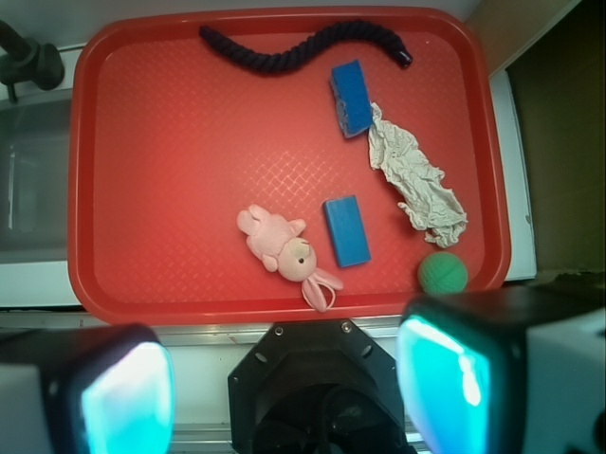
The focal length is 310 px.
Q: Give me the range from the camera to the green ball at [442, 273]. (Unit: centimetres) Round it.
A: 27 cm
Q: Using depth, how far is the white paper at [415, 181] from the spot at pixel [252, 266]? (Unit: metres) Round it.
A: 0.16 m
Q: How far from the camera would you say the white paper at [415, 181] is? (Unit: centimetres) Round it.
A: 28 cm
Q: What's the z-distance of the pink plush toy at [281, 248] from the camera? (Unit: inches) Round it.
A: 10 in
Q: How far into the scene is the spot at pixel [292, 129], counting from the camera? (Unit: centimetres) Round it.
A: 30 cm
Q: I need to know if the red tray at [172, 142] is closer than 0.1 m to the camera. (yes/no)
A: No
